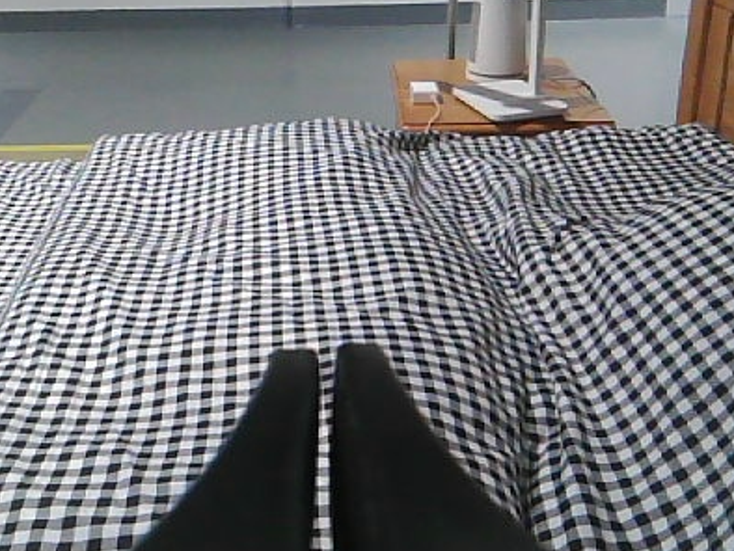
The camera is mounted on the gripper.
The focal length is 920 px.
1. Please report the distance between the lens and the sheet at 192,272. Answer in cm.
It's about 101.7 cm away.
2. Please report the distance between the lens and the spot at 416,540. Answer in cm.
It's about 7.7 cm away.
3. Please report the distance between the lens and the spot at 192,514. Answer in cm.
It's about 8.1 cm away.
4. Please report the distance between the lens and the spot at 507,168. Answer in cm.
It's about 135.8 cm away.
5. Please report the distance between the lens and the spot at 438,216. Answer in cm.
It's about 116.8 cm away.
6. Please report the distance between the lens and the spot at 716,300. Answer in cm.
It's about 84.5 cm away.
